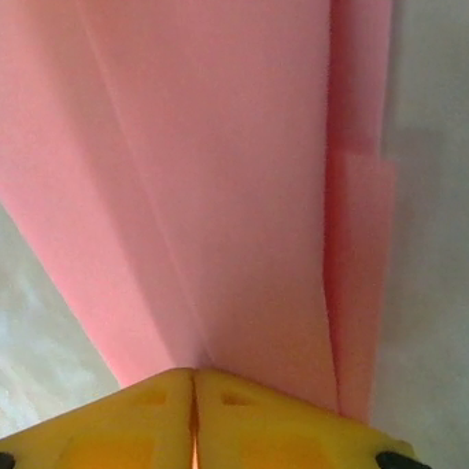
Euclidean distance to the pink sheet @ (129, 70) from fingertips:
2.2 inches
